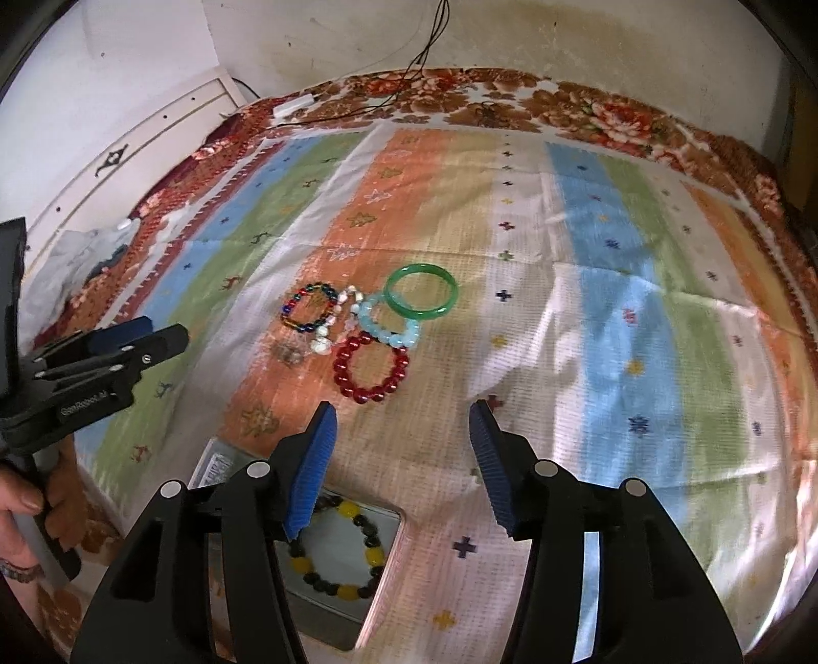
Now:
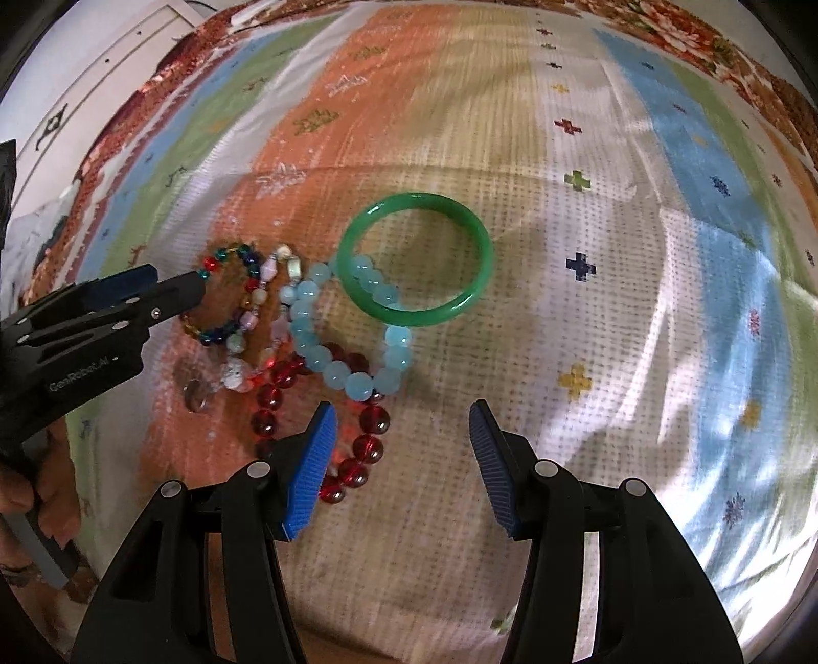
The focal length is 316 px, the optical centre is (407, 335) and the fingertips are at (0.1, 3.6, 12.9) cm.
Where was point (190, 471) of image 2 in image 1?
[276, 402]
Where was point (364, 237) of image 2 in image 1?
[395, 284]
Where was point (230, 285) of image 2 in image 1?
[317, 303]
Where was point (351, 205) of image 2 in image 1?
[387, 269]
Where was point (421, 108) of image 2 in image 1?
[423, 218]
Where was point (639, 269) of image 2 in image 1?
[535, 294]
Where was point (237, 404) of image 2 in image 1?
[320, 360]
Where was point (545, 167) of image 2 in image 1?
[488, 250]
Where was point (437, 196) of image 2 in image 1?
[432, 266]
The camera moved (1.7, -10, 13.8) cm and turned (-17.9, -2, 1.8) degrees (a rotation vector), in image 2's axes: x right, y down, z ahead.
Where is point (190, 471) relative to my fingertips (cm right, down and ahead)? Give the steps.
Same point in image 1: (276, 402)
Lens distortion: too large to triangulate
Depth by eye: about 13.7 cm
Right of the camera: about -12.5 cm
Down from the camera: about 7.9 cm
Offset = (right, down, depth) - fingertips = (-12.5, 7.9, 13.7) - (0.1, 3.6, 12.9) = (-12.6, 4.3, 0.8) cm
Between the fingers? no
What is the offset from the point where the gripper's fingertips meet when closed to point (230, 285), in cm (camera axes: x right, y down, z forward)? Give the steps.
Same point in image 1: (317, 303)
Lens distortion: too large to triangulate
Depth by eye: about 16.7 cm
Right of the camera: about -10.7 cm
Down from the camera: about -3.0 cm
Offset = (right, down, depth) - fingertips = (-10.7, -3.0, 16.7) - (0.1, 3.6, 12.9) = (-10.8, -6.6, 3.8) cm
Between the fingers? no
